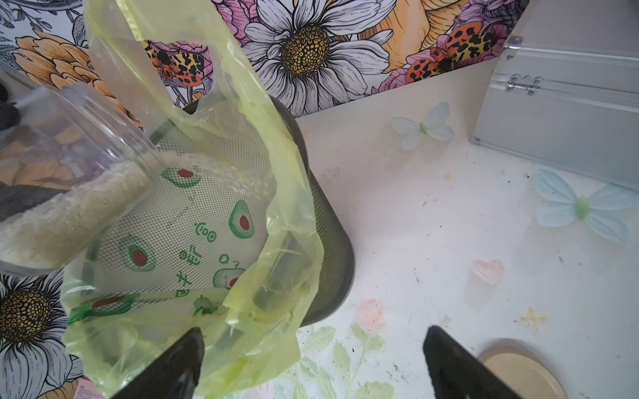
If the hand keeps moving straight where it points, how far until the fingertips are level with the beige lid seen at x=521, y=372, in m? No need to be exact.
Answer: Looks like 0.09 metres.
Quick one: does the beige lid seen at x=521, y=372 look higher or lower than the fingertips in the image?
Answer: The beige lid seen at x=521, y=372 is lower in the image.
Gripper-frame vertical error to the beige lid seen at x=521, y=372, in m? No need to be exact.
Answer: Go 0.19 metres down.
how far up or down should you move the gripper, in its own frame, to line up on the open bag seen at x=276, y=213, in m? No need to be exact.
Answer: The gripper should go 0.02 metres up.
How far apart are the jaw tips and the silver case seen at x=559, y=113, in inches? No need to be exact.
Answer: I estimate 15 inches.
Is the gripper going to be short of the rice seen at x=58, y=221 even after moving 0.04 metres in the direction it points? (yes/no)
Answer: Yes
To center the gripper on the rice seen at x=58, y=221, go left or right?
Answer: left
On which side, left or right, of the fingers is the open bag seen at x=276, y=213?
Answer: The open bag seen at x=276, y=213? left.
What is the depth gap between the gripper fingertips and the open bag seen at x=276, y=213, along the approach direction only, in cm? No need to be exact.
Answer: Still 6 centimetres.
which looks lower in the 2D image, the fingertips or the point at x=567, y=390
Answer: In the 2D image, the point at x=567, y=390 appears lower than the fingertips.
